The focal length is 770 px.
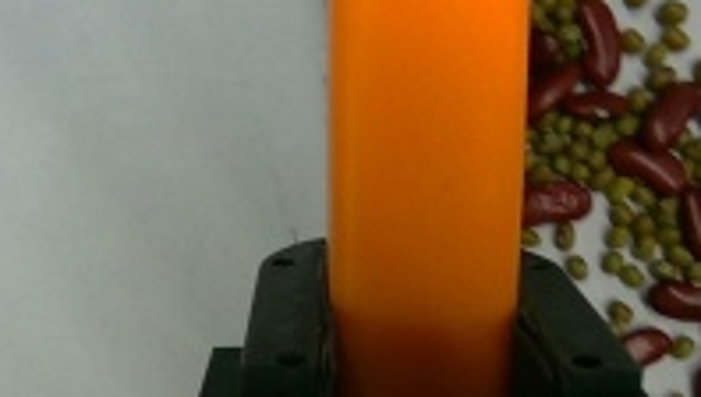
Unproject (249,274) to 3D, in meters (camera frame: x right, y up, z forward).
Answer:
(-0.021, -0.016, 0.160)

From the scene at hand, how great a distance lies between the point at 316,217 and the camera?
0.517 ft

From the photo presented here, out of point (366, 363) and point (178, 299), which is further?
point (178, 299)

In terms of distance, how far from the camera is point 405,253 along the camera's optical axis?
8.0 centimetres

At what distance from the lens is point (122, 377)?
0.163m

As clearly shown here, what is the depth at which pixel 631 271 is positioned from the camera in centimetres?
15.2

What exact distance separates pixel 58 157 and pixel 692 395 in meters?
0.139

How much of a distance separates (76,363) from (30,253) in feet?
0.084

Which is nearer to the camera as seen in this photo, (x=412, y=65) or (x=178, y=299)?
(x=412, y=65)

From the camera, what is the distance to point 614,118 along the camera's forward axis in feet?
0.492

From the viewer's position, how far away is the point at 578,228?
0.154 m

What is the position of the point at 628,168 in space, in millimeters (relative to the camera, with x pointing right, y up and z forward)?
(53, 6, 149)

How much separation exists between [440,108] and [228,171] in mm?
86

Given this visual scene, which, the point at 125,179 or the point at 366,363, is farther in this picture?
the point at 125,179

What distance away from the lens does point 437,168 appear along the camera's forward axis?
0.080m

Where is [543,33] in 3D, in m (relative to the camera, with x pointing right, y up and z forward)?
(0.036, 0.031, 0.149)

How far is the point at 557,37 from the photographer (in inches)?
5.86

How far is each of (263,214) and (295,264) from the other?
0.210 feet

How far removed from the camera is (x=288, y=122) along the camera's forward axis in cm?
15.6

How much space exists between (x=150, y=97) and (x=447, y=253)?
96mm

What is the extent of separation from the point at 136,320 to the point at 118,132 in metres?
0.040
